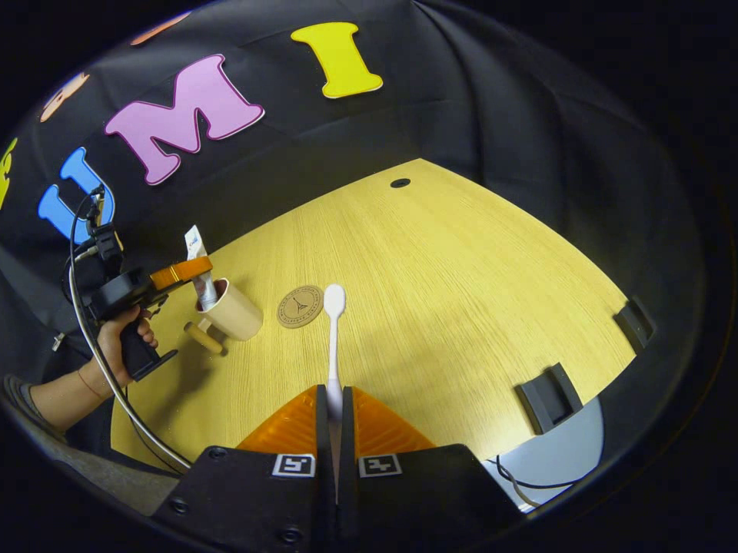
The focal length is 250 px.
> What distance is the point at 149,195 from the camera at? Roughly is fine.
432 mm
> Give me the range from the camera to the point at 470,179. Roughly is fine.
684 mm
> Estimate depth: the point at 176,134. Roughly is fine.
359 mm
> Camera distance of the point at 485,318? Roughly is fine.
279 mm
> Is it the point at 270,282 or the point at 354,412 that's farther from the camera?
the point at 270,282
